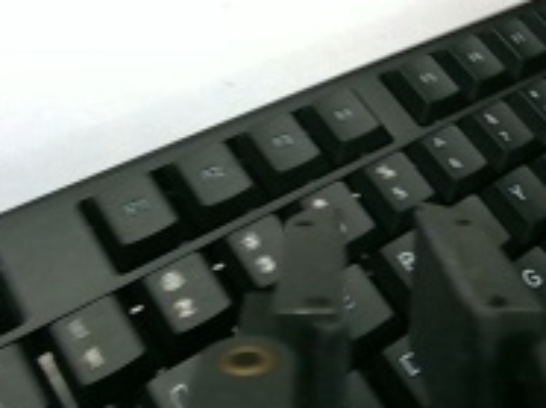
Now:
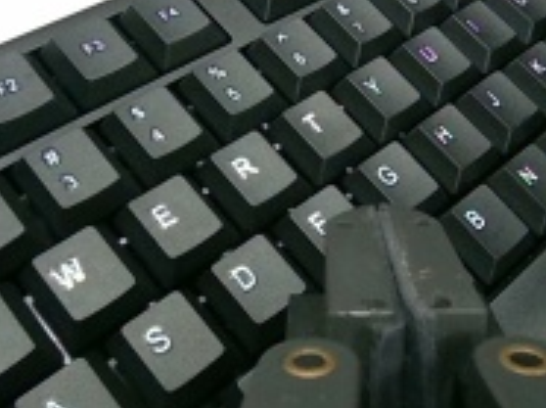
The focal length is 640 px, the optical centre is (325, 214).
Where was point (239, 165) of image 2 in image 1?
[405, 259]
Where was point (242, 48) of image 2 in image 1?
[403, 149]
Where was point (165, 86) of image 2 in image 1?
[341, 181]
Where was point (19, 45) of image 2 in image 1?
[219, 134]
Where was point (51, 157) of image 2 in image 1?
[251, 240]
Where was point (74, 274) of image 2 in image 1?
hidden
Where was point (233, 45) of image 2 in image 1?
[395, 145]
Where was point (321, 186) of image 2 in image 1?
hidden
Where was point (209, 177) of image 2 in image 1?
[378, 267]
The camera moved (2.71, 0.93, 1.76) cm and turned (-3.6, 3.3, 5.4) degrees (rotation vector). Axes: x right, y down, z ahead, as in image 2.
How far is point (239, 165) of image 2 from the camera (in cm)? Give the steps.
In image 1: (405, 259)
Lens distortion: small
With the camera's turn undone = (405, 259) rotated by (3.6, -3.3, -5.4) degrees = (370, 213)
Parallax in x = 370 - 239 = 131 px
Pixels from centre = 370 - 325 = 45 px
Depth = (focal length * move right - pixels from centre * move ahead) / parallax = (640 * 2.71 - 45 * 1.76) / 131 = (1734.4 - 79.2) / 131 = 1655.2 / 131 = 12.6 cm
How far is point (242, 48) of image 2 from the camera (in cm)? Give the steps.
In image 1: (403, 149)
Lens distortion: small
With the camera's turn undone = (403, 149) rotated by (3.6, -3.3, -5.4) degrees = (358, 103)
Parallax in x = 358 - 242 = 116 px
Pixels from centre = 358 - 325 = 33 px
Depth = (focal length * move right - pixels from centre * move ahead) / parallax = (640 * 2.71 - 33 * 1.76) / 116 = (1734.4 - 58.08) / 116 = 1676.32 / 116 = 14.5 cm
